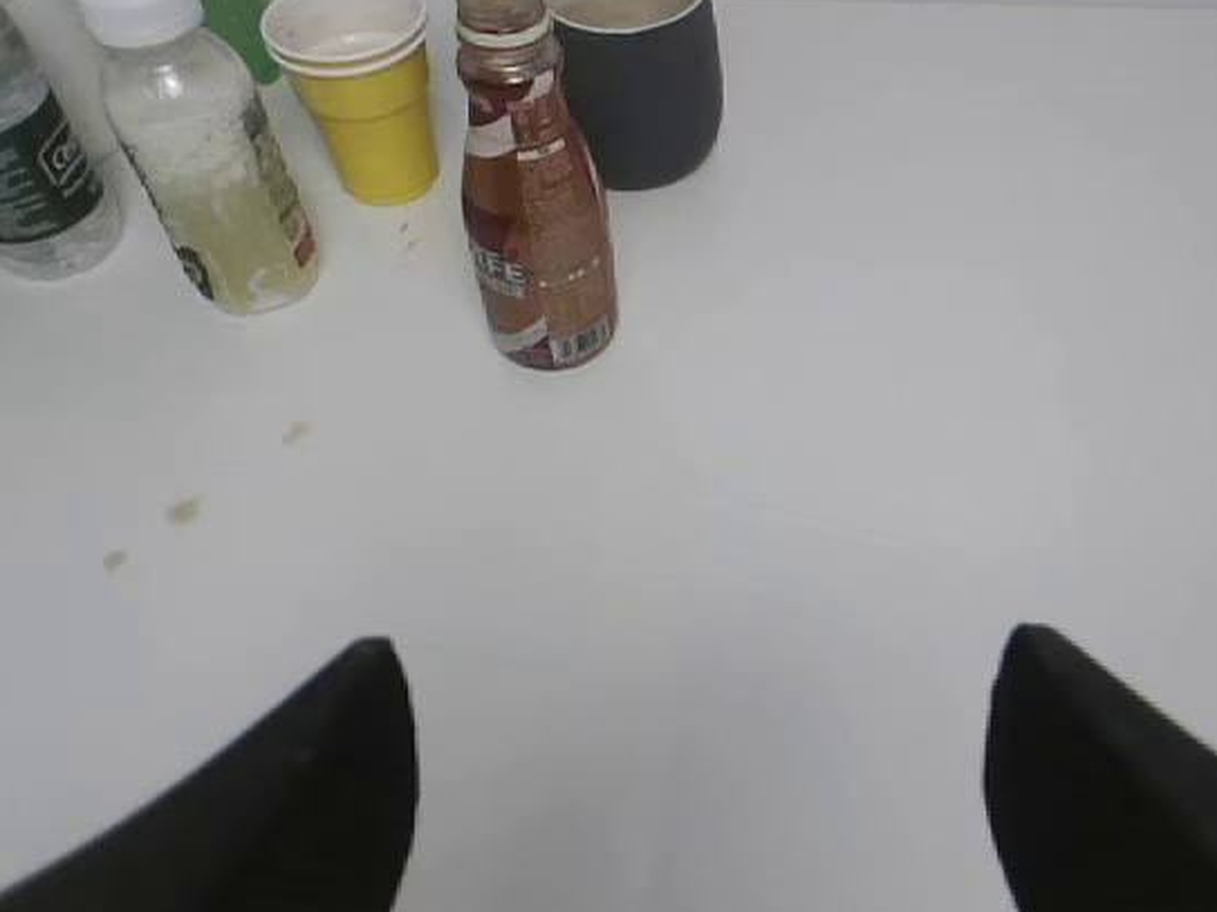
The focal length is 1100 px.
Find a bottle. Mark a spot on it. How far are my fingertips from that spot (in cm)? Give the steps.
Where the fingertips would meet: at (707, 718), depth ≈ 12.1 cm
Bottle: at (182, 97), depth ≈ 40.8 cm
Ahead = object depth − fingertip depth = 40.8 − 12.1 = 28.7 cm
Right of the fingertips ≈ -19.6 cm
Down from the fingertips ≈ -16.9 cm
Total distance = √(ahead² + right² + down²) = √(28.7² + (-19.6)² + (-16.9)²) = 38.6 cm
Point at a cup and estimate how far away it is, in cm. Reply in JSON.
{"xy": [366, 25], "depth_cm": 51.6}
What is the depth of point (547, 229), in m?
0.405
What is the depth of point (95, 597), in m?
0.400
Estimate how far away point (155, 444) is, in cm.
44.3
